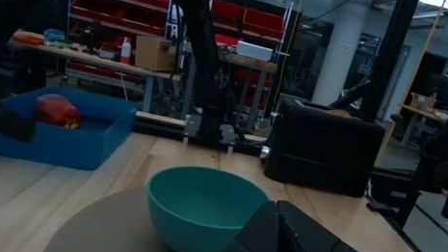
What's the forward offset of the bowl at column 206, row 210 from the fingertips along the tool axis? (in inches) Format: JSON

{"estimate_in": 11.5}

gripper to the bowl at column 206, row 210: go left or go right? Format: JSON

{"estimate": "left"}

